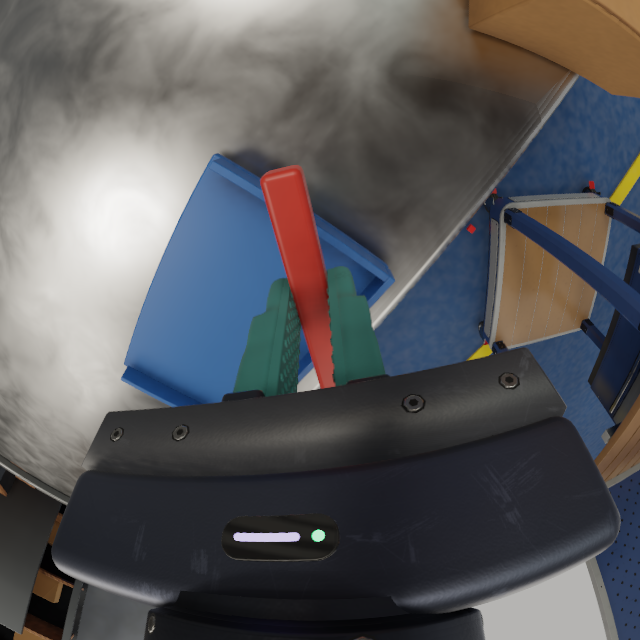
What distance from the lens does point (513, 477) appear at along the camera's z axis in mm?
40

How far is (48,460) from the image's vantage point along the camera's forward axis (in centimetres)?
40.5

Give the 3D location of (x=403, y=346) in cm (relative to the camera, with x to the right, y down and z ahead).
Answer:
(36.1, 11.5, 134.9)

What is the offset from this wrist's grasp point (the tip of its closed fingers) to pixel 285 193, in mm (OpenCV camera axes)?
(-10, -32, -42)

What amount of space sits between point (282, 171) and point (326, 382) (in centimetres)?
10.6

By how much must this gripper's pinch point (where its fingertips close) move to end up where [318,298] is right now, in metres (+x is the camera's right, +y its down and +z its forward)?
(0.002, 0.005, -0.016)

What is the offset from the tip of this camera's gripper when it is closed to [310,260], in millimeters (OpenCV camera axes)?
(-1, -10, -26)

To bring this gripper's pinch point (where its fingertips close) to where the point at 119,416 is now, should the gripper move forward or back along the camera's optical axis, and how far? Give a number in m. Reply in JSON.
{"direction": "back", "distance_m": 0.080}

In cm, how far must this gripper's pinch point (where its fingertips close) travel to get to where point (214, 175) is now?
9.1

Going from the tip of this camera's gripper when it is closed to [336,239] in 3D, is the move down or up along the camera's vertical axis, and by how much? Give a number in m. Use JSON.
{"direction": "up", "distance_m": 0.030}

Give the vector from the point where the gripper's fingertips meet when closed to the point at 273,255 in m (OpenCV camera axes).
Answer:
(-0.026, -0.026, 0.042)

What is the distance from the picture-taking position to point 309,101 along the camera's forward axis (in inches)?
5.85

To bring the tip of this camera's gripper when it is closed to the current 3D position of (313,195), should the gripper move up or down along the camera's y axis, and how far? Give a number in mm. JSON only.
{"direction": "up", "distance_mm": 60}

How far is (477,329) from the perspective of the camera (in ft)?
4.28

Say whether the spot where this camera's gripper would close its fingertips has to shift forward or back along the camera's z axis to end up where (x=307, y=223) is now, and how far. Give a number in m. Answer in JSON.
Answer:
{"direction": "back", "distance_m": 0.035}

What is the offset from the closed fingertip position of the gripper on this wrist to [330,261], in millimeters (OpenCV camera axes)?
(9, -22, 45)

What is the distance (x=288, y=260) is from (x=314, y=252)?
11 millimetres

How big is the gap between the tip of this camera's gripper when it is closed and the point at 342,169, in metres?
0.08

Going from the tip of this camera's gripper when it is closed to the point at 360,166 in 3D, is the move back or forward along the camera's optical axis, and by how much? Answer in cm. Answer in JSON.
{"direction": "forward", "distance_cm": 1.9}
